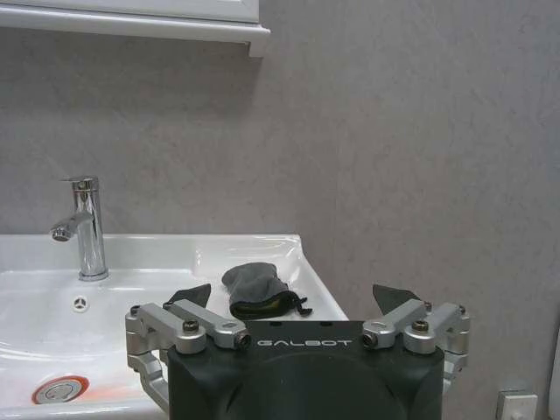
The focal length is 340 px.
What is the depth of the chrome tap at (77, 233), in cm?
63.1
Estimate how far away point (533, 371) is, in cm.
87.8
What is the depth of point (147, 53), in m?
0.659
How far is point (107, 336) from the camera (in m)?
0.590
